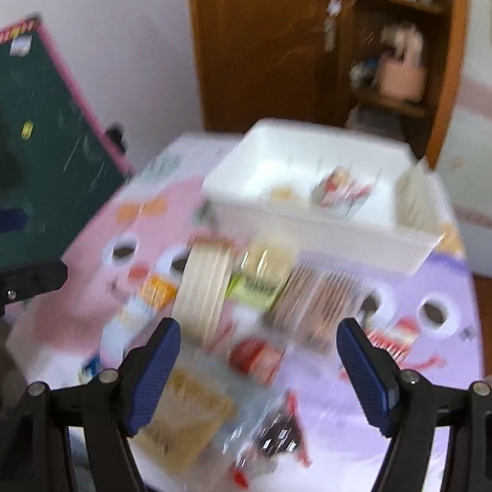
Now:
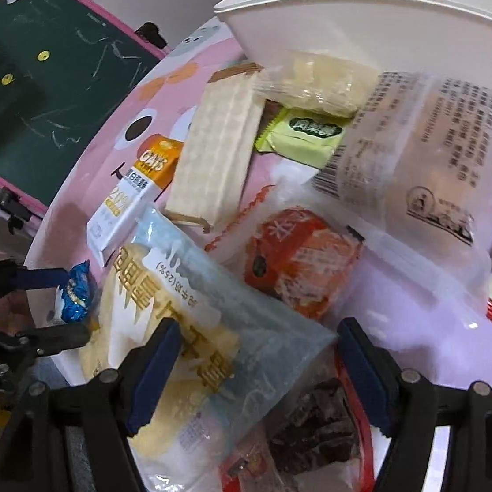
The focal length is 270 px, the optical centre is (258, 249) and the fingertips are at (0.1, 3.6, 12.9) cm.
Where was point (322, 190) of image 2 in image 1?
[265, 327]
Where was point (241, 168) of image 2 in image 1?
[218, 311]
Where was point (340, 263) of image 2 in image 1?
[275, 361]
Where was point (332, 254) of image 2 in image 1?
[272, 357]
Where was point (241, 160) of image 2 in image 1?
[218, 306]
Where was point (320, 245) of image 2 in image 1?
[267, 354]
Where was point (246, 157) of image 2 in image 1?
[221, 304]
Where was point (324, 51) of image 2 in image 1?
[270, 237]
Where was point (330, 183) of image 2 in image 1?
[270, 325]
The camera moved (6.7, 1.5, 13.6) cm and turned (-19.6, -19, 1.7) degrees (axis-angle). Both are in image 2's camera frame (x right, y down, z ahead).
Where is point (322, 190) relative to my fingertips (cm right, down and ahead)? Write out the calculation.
In image 1: (265, 327)
Lens distortion: too large to triangulate
Estimated depth: about 12.4 cm
Right of the camera: about 3.1 cm
Down from the camera: about -2.8 cm
Offset = (right, down, depth) - fingertips = (3.1, -2.8, 12.4) - (0.1, 3.6, 12.9) = (3.0, -6.4, -0.5) cm
Between the fingers? no
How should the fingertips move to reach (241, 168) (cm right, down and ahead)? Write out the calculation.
In image 1: (218, 311)
Lens distortion: small
With the camera's turn undone = (218, 311) rotated by (19.6, 19, -1.7) degrees = (310, 216)
Disparity in x = 310 - 241 = 69 px
Pixels from centre = 310 - 258 = 52 px
Depth = (focal length * move right - pixels from centre * move ahead) / disparity = (270 * 6.7 - 52 * 13.6) / 69 = (1809 - 707.2) / 69 = 1101.8 / 69 = 16.0 cm
Right of the camera: about -1.1 cm
Down from the camera: about -4.9 cm
Offset = (right, down, depth) - fingertips = (-1.1, -4.9, 16.0) - (0.1, 3.6, 12.9) = (-1.2, -8.5, 3.1) cm
Between the fingers? no
